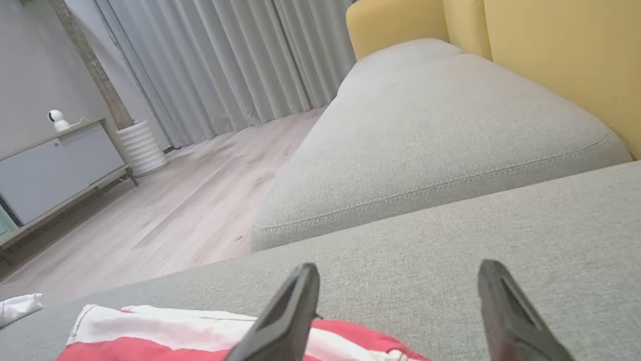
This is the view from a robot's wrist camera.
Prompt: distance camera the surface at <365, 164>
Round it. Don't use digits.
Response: Fifty-nine centimetres

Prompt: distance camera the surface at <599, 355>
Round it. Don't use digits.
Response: Fifteen centimetres

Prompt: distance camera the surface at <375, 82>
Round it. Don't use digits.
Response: One hundred twenty-seven centimetres

